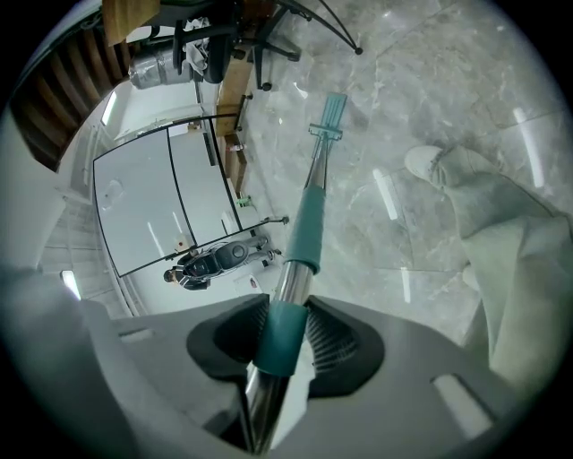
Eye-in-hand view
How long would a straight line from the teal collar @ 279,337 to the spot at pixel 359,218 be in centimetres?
64.6

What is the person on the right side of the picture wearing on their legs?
They are wearing loose, pale greenish-grey trousers.

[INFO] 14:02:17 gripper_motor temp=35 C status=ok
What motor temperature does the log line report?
The log line reports a gripper motor temperature of 35 C.

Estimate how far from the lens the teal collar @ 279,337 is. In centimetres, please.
7.6

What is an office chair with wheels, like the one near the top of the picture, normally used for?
It is normally used for sitting at a desk and rolling around easily.

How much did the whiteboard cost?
Can't tell from the photo.

